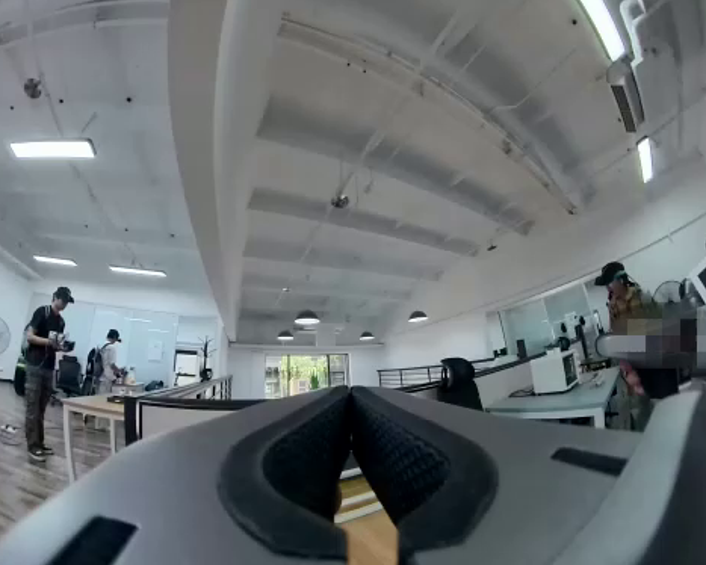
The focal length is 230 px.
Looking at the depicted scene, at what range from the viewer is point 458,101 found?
1.695 meters

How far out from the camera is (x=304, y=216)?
3560 millimetres

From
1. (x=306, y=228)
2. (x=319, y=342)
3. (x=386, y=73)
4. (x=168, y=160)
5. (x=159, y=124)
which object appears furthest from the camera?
(x=319, y=342)

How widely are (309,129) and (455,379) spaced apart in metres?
2.752

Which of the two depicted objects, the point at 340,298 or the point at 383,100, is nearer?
the point at 383,100

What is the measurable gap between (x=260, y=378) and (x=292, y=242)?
3479 mm

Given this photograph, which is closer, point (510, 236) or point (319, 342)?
point (510, 236)

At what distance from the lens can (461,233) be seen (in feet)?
15.459

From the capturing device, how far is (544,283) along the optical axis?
4094 millimetres

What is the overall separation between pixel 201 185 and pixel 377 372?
625.5 centimetres

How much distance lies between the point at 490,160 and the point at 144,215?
18.164 ft

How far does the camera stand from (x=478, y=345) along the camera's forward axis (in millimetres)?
5317

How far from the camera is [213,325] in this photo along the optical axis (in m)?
4.427

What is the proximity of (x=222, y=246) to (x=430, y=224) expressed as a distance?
3.771 m

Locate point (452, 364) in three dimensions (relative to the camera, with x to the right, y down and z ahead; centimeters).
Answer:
(55.4, 45.9, 117.9)

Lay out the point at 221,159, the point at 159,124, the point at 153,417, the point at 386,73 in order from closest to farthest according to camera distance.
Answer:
the point at 153,417
the point at 221,159
the point at 386,73
the point at 159,124

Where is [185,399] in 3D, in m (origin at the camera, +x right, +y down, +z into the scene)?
(-0.678, 0.483, 0.744)

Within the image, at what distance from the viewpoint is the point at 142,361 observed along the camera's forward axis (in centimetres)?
344.7

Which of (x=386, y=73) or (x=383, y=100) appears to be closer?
(x=386, y=73)

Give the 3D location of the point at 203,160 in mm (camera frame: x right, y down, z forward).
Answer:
(-764, -623, 954)

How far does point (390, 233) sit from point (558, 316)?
14.416 feet

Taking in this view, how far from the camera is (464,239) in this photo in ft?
16.346

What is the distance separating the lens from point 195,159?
933 mm
